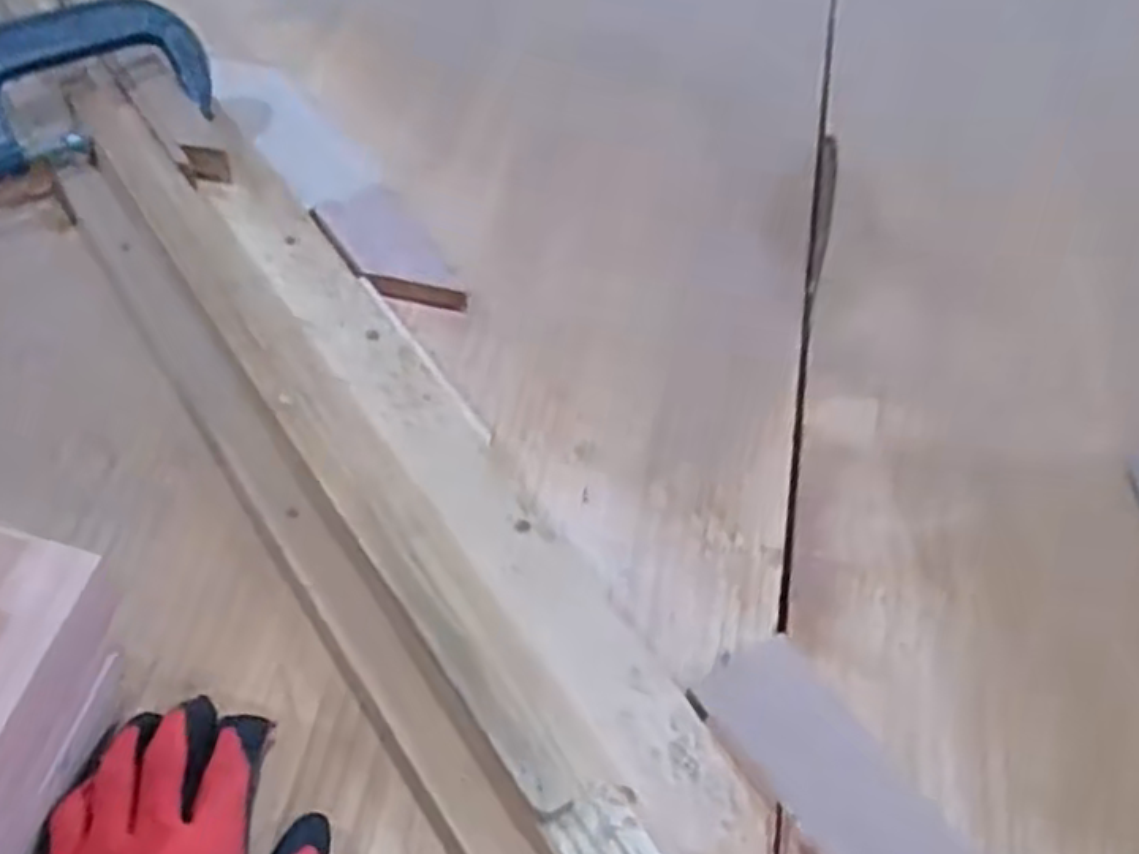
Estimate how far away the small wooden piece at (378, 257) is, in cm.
67.6
